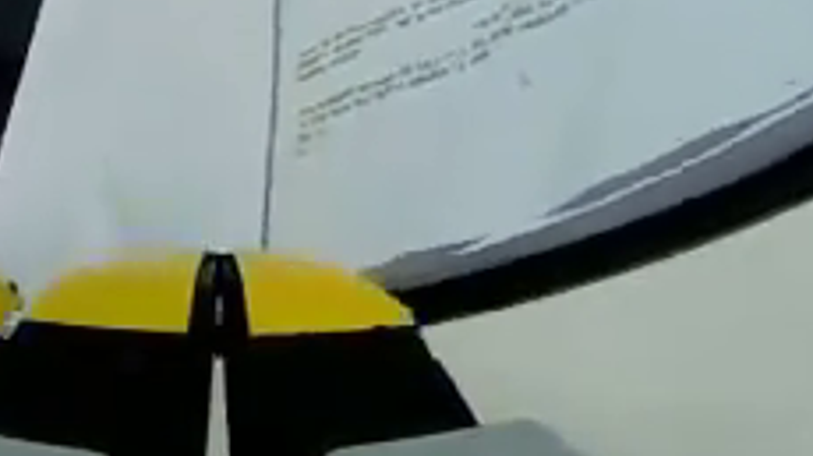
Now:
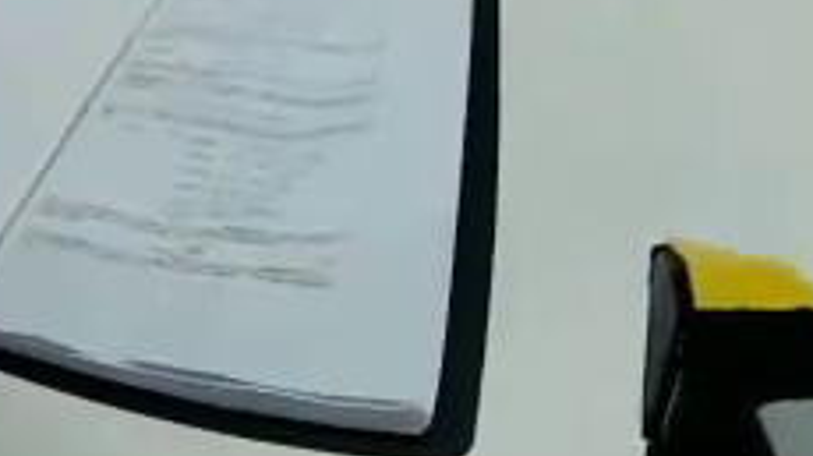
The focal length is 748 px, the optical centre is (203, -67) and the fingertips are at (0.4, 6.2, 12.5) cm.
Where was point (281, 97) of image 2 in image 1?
out of view
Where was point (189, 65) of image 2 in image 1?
out of view
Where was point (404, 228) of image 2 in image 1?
out of view
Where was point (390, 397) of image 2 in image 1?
out of view
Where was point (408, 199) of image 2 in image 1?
out of view
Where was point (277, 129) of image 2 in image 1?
out of view
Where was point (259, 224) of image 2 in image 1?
out of view
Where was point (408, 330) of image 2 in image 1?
out of view
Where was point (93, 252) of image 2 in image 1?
[405, 83]
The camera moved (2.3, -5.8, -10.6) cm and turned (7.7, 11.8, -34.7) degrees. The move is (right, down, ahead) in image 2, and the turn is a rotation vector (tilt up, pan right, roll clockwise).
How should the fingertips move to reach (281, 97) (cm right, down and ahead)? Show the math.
In image 1: out of view, so can't triangulate
Depth by eye ≈ 35.1 cm
Right of the camera ≈ 3.7 cm
Down from the camera ≈ 7.9 cm
Offset = (right, down, depth) - fingertips = (3.7, 7.9, 35.1) - (0.4, 6.2, 12.5) = (3.3, 1.7, 22.6) cm
Between the fingers? no
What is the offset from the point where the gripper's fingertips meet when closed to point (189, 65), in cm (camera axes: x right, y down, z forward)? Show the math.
In image 1: out of view, so can't triangulate
Depth by eye ≈ 38.3 cm
Right of the camera = (x - centre x) × depth / focal length = (189 - 203) × 38.3 / 748 = -0.7 cm
Down from the camera = (y - centre y) × depth / focal length = (65 - (-67)) × 38.3 / 748 = 6.8 cm
Offset = (right, down, depth) - fingertips = (-0.7, 6.8, 38.3) - (0.4, 6.2, 12.5) = (-1.1, 0.6, 25.8) cm
Between the fingers? no
